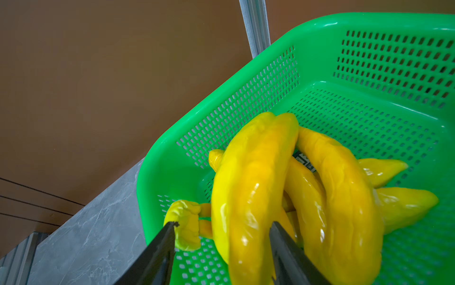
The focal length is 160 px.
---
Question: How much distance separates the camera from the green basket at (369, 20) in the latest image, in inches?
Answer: around 8.2 inches

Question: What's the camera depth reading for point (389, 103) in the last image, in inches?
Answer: around 9.0 inches

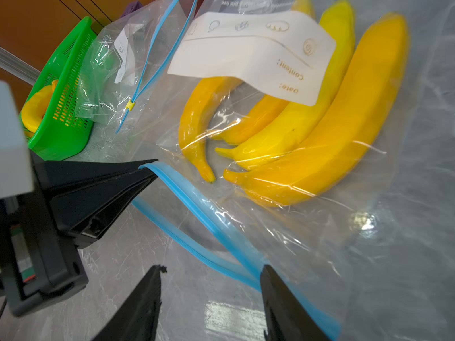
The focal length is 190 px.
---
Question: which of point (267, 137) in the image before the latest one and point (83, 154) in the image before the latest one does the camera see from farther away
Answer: point (83, 154) in the image before the latest one

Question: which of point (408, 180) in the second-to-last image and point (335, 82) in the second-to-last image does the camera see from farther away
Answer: point (335, 82) in the second-to-last image

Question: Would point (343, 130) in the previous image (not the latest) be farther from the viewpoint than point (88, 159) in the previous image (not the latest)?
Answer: no

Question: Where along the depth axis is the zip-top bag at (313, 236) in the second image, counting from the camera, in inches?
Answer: around 6.3 inches

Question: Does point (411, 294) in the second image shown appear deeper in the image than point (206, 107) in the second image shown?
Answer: no

